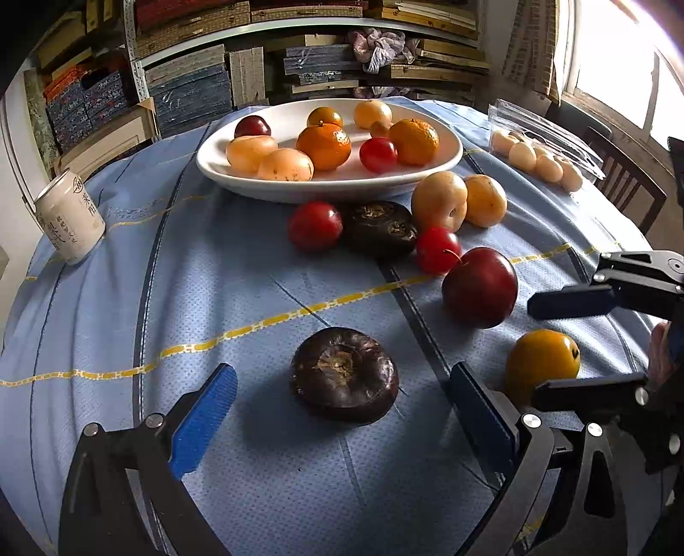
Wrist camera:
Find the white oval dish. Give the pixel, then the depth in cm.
(329,188), 15 centimeters
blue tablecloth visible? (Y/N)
Y
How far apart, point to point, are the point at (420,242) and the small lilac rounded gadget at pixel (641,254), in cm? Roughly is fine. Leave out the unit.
not in view
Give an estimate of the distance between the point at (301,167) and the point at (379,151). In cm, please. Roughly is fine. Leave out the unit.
6
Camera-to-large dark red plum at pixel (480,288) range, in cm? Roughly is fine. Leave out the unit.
11
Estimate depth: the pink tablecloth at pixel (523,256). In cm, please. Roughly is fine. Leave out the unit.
no pink tablecloth in view
